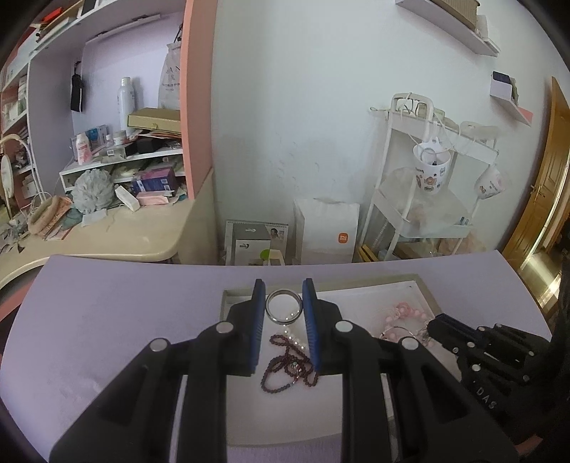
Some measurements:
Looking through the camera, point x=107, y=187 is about 43.1 cm away.
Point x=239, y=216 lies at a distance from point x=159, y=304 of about 60.9 cm.
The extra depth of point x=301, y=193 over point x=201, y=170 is 24.7 cm.
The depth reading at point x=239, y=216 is 84.0 cm.
